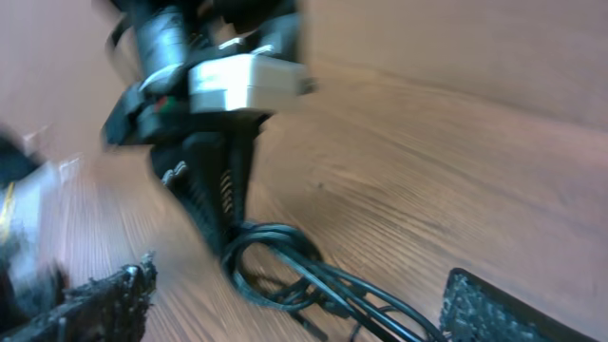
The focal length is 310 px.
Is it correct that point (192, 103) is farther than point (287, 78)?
Yes

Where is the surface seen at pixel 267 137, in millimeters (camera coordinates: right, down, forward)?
(-73, -68, 655)

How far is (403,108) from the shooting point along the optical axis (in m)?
0.57

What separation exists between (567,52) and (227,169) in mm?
460

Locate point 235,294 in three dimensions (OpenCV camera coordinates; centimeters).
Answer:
(-9.0, 16.8, 41.4)

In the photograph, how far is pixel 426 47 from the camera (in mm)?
559

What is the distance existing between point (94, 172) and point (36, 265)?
272 mm

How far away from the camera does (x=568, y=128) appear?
0.42m

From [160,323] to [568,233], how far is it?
51.2 cm

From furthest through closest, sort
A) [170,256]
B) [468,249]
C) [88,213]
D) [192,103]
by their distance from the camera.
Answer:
[88,213] → [170,256] → [468,249] → [192,103]

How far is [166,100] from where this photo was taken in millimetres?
172

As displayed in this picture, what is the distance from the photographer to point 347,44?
733 mm

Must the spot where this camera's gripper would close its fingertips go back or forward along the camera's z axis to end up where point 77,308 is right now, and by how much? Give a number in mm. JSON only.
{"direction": "back", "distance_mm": 30}

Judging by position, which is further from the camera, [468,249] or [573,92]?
[573,92]

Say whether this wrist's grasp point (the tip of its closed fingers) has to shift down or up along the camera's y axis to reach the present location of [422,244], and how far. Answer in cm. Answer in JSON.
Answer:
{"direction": "down", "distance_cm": 5.7}

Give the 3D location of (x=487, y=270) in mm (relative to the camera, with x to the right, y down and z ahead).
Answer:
(202, 110, 332)

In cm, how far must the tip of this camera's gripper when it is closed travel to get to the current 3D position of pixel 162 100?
13.1

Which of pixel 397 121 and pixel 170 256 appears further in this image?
pixel 397 121

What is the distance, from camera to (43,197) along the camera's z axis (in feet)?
2.62

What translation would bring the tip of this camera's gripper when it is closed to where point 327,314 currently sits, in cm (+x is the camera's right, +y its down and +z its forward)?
(3.0, 13.3, 26.1)

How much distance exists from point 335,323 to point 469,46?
461mm

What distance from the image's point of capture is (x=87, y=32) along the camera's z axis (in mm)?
747

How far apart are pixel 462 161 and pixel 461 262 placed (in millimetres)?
162

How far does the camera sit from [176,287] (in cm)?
45.4

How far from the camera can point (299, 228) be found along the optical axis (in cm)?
45.6

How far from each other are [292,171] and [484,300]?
481mm

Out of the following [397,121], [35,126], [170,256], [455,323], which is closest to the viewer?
[455,323]
